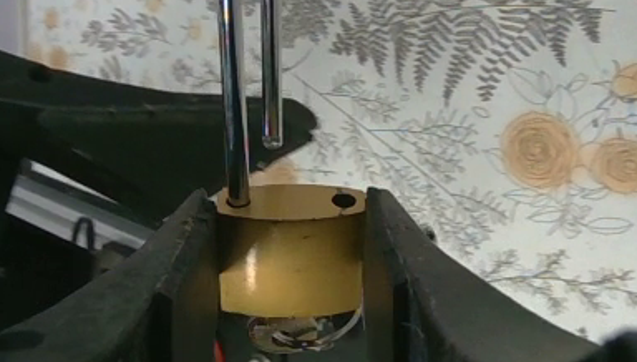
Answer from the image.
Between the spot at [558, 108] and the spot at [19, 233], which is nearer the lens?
spot at [19, 233]
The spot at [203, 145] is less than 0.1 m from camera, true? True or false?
False
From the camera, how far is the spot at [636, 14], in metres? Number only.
0.32
